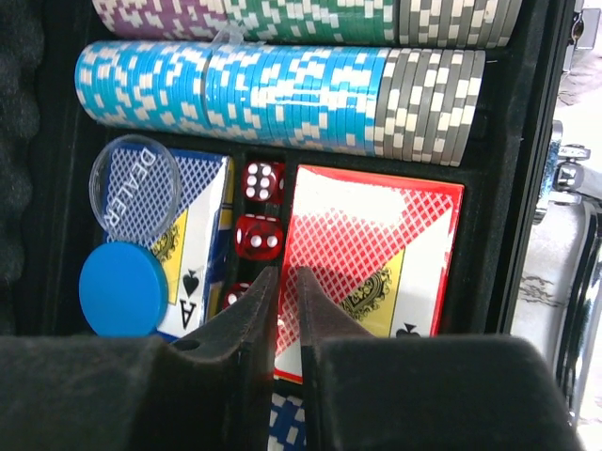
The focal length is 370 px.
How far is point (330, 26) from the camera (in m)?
0.14
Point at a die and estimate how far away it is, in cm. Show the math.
Position in the image: (260, 235)
Edge pixels: (235, 235), (282, 240)
Apparent size = √((282 - 235)² + (240 - 235)²) = 47 px
Actual size ≈ 2.1 cm
Distance from the camera = focal length · actual size / apparent size = 370 · 2.1 / 47 = 16.5 cm
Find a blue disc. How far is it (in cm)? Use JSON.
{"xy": [122, 277], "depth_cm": 17.5}
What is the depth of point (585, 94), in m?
0.14
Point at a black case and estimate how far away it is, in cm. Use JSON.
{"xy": [500, 171], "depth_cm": 11.7}
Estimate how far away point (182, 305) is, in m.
0.17
